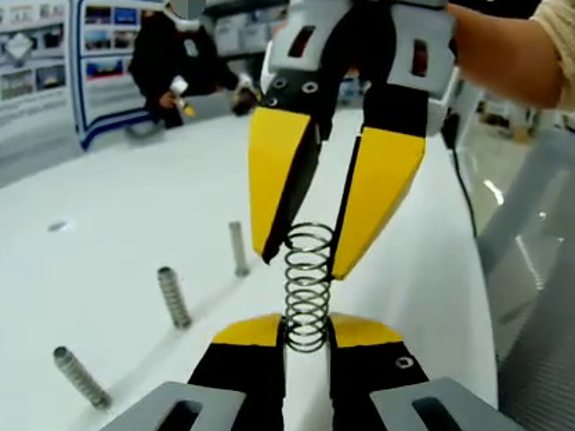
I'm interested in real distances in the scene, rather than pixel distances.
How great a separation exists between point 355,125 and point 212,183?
72.7 cm

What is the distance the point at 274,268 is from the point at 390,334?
0.713 ft

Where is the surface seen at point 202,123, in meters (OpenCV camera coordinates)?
(-0.429, -0.449, 1.371)

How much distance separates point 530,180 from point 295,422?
321 mm

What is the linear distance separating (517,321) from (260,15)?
426.1 cm

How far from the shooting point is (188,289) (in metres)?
0.271

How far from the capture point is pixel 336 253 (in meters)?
0.079

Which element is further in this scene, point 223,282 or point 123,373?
point 223,282

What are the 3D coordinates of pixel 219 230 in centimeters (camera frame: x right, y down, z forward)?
(-9.0, 2.0, 38.0)

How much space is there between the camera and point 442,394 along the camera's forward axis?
2.19 inches

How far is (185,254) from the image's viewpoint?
32.6 centimetres

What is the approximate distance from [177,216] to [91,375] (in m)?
0.283

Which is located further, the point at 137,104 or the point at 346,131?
the point at 137,104

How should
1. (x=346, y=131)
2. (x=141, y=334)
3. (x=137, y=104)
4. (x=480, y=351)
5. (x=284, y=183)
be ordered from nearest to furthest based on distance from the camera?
1. (x=284, y=183)
2. (x=480, y=351)
3. (x=141, y=334)
4. (x=346, y=131)
5. (x=137, y=104)

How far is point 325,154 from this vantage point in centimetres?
69.9

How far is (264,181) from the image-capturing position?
0.285ft

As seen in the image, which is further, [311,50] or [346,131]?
[346,131]

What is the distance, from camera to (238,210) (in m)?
0.429

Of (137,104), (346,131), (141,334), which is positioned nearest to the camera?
(141,334)

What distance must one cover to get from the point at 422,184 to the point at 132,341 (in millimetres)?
487

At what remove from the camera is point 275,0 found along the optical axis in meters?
2.284

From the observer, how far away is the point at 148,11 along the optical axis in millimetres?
1947

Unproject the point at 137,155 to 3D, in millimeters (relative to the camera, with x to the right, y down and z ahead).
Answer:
(-469, -174, 816)
